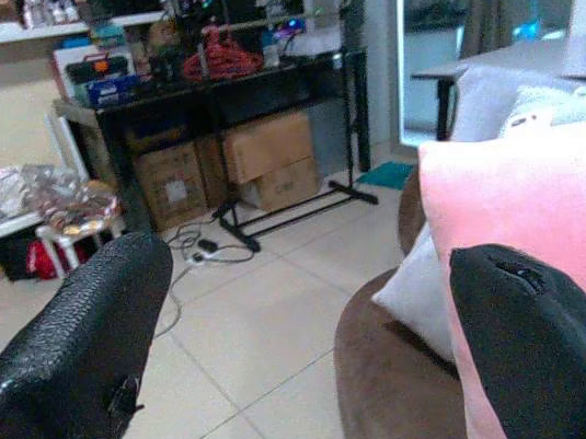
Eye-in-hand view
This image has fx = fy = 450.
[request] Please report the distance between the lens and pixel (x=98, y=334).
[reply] Roughly 6.5 centimeters.
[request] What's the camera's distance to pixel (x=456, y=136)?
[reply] Roughly 81.6 centimeters.
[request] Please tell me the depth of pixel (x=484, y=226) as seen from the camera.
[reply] Roughly 31.7 centimeters.
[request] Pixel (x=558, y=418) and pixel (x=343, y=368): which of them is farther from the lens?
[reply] Pixel (x=343, y=368).
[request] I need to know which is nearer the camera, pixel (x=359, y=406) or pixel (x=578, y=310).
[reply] Pixel (x=578, y=310).
